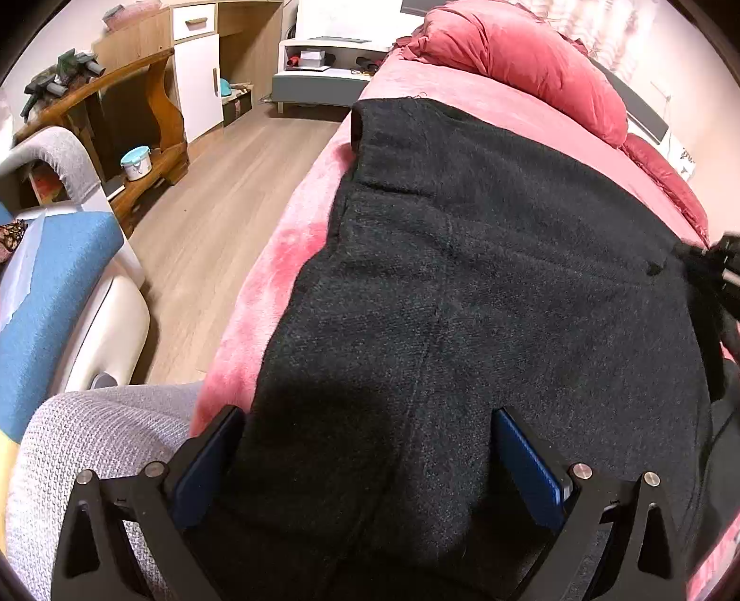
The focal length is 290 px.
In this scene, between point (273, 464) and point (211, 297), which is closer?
point (273, 464)

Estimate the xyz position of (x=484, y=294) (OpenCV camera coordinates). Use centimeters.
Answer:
(5.1, -0.3, 12.3)

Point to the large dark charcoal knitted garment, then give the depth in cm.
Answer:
[466,285], 12.2 cm

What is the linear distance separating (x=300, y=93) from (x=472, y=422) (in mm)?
1572

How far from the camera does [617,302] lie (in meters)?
0.132

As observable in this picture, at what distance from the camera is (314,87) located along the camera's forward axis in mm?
1137

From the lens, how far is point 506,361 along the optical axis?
11.1cm

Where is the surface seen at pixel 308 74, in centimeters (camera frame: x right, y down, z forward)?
(-29.1, -110.6, 108.6)

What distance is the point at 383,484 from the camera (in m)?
0.079

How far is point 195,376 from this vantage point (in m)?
0.528

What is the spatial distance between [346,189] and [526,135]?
282 mm

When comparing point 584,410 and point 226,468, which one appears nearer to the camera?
point 226,468

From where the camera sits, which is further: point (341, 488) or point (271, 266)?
point (271, 266)

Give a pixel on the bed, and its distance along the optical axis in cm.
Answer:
[294, 256], 13.3 cm

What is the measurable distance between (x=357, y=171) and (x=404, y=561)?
0.171m

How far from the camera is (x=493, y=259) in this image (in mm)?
130

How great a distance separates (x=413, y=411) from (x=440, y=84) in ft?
1.635

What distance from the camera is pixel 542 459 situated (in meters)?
0.066

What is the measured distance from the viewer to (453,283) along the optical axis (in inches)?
4.77
